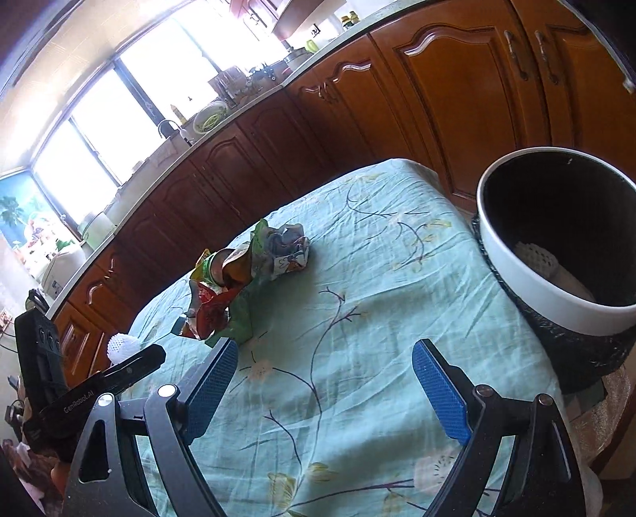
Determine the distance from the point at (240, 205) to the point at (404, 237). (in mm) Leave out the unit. 1398
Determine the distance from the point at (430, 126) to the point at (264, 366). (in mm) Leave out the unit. 775
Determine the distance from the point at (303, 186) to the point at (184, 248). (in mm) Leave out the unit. 878
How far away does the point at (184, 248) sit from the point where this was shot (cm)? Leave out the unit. 140.1
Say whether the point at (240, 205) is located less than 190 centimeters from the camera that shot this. Yes.
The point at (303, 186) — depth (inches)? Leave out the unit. 60.3
